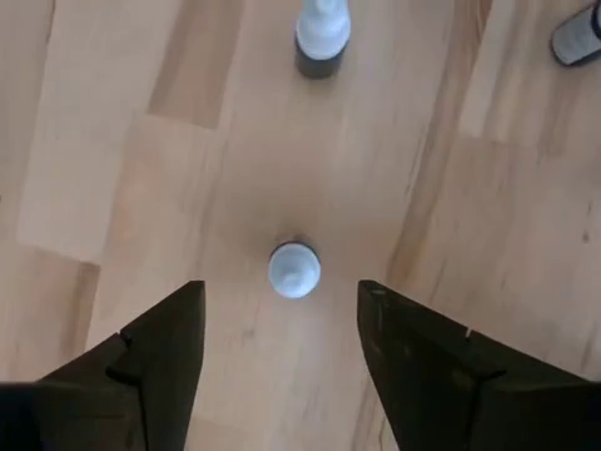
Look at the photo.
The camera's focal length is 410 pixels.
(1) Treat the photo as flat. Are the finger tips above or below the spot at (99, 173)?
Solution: In the photo, the finger tips are below the spot at (99, 173).
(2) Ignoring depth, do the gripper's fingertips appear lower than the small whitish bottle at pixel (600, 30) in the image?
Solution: Yes.
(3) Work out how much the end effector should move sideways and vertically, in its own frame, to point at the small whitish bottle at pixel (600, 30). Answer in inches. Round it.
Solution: It's 4 inches to the right and 3 inches up.
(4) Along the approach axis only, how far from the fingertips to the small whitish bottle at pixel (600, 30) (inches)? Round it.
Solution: Approx. 2 inches.
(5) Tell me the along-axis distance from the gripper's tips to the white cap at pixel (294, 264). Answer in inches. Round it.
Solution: Approx. 1 inch.
